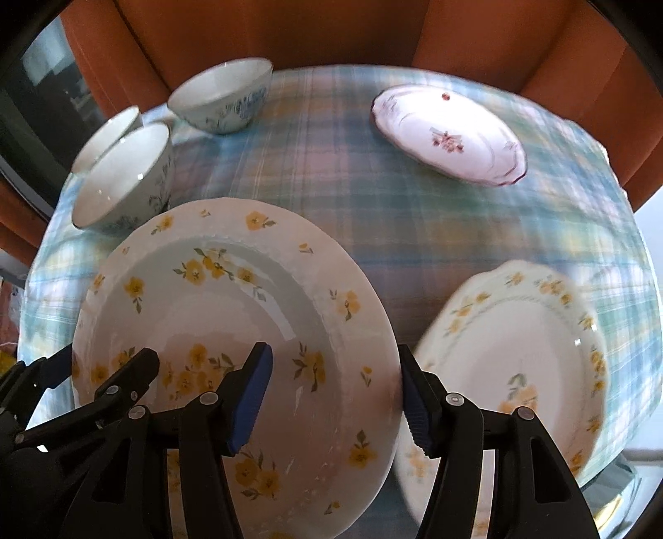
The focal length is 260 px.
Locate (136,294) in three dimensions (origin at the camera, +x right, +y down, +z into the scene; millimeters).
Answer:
(-125, 7, 131)

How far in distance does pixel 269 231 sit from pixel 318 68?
34.9 centimetres

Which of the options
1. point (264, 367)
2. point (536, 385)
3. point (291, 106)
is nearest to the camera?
point (264, 367)

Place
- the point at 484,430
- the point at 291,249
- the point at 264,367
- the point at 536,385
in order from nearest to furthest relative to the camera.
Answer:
1. the point at 484,430
2. the point at 264,367
3. the point at 291,249
4. the point at 536,385

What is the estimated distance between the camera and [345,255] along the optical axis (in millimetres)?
121

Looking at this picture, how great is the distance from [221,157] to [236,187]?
0.192 feet

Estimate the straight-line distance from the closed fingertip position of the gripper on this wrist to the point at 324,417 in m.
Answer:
0.035

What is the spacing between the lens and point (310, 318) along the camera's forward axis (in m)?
0.117

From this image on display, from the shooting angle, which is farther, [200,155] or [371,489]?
[200,155]

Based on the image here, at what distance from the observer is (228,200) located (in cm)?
14.0

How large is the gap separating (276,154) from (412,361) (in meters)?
0.232

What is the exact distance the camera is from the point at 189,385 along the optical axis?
5.03 inches

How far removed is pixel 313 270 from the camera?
11.9 centimetres

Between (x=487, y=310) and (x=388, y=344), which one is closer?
(x=388, y=344)

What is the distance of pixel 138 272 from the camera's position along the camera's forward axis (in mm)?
127

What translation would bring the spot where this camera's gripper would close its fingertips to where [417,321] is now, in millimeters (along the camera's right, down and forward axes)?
(61, -10, 44)

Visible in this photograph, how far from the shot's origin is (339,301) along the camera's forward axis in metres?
0.114

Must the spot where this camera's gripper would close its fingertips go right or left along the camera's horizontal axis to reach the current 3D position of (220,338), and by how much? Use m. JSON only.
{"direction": "left", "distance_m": 0.064}

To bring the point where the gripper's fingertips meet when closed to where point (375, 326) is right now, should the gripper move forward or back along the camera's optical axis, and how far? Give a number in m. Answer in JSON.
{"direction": "back", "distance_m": 0.022}

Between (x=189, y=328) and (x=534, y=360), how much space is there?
0.260 m

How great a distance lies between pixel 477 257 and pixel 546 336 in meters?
0.099

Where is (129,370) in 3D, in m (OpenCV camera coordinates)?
(-0.103, 0.044, 0.096)

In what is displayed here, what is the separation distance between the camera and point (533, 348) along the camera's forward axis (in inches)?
6.21

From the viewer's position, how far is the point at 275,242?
12.5 cm

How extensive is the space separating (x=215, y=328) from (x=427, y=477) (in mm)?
152

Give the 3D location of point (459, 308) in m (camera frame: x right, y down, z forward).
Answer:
(0.079, 0.015, 0.141)

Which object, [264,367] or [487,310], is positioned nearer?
[264,367]
